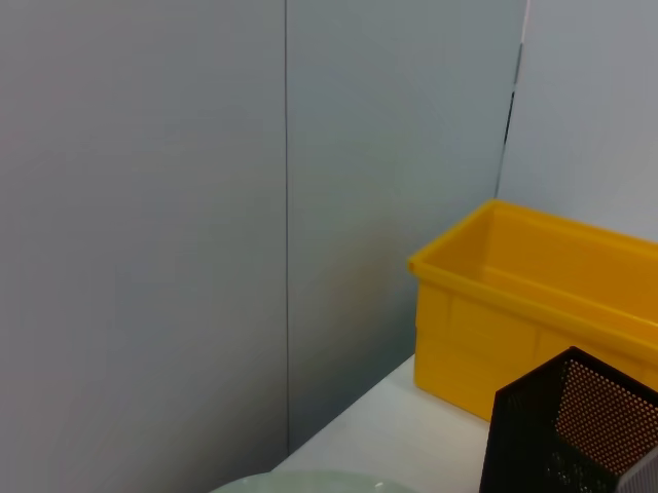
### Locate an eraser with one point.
I don't see an eraser.

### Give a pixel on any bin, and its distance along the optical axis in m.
(534, 317), 0.39m

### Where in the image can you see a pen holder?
(577, 431)

